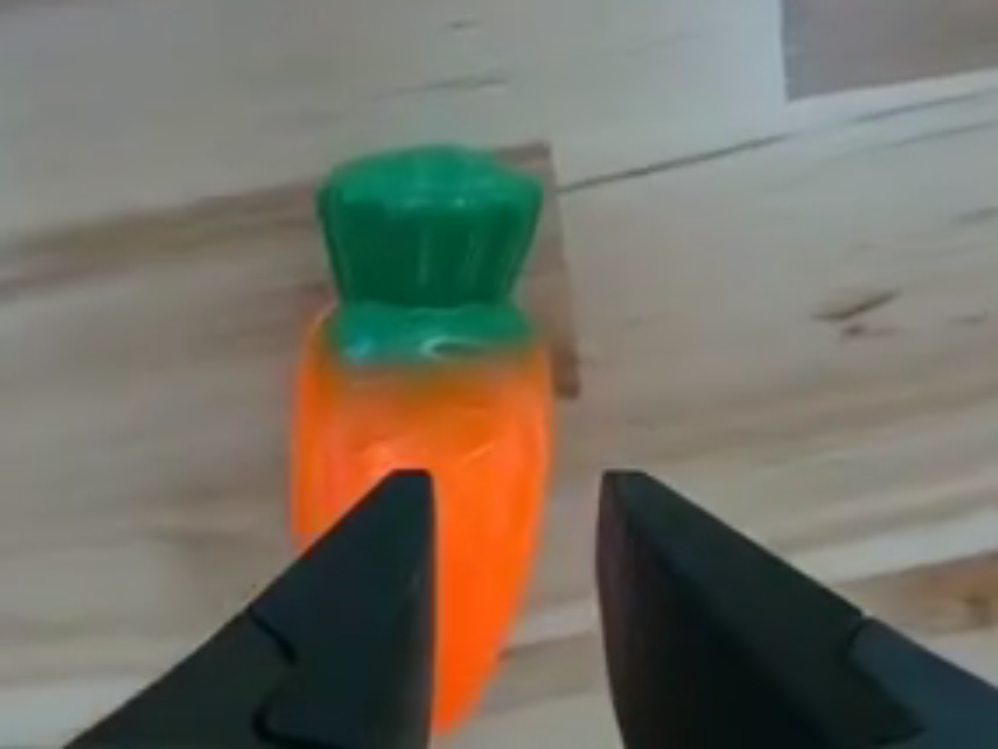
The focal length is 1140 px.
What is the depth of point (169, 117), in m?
0.19
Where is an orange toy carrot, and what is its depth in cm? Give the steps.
Location: (428, 393)
Edge pixels: (294, 430), (546, 444)
Size in pixels = √((546 − 294)² + (444 − 430)²) = 252 px
True size ≈ 3.9 cm
Depth = focal length × true size / size in pixels = 1140 × 3.9 / 252 = 17.6 cm
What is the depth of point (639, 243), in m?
0.20
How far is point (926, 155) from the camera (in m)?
0.20
